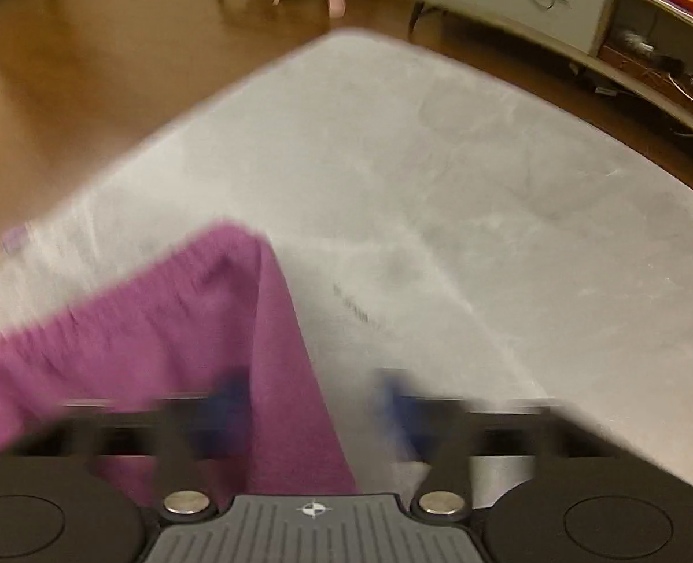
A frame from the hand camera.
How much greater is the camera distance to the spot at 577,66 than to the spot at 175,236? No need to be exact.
roughly 1.01 m

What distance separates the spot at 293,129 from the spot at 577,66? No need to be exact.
roughly 1.44 m

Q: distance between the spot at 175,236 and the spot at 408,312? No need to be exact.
roughly 0.13 m

